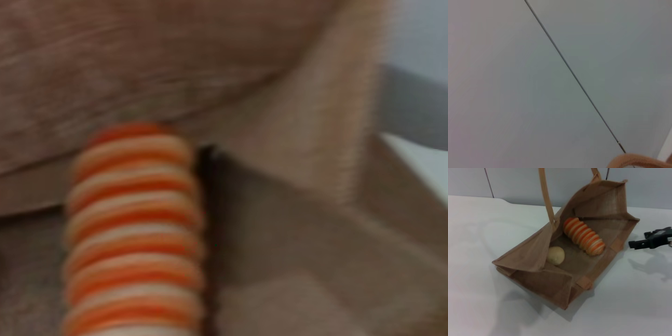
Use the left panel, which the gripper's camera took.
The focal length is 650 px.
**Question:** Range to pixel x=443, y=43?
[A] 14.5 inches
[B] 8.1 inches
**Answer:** [A] 14.5 inches

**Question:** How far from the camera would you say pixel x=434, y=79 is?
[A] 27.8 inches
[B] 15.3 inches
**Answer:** [B] 15.3 inches

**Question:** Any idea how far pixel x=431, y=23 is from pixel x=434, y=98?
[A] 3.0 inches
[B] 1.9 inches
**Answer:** [B] 1.9 inches

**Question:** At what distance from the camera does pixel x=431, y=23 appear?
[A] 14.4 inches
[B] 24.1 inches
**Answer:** [A] 14.4 inches

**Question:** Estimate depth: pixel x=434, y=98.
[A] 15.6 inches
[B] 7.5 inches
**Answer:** [A] 15.6 inches

